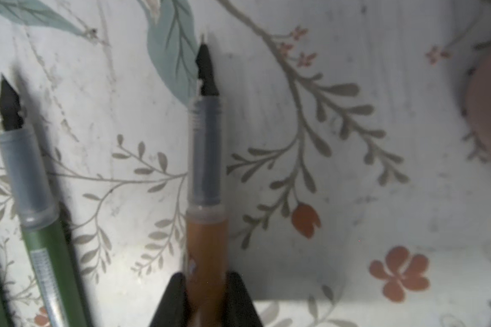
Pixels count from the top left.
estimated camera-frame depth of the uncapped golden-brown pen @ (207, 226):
3.0 inches
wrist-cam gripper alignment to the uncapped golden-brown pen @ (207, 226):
left: 0.0 inches, up: 1.2 inches
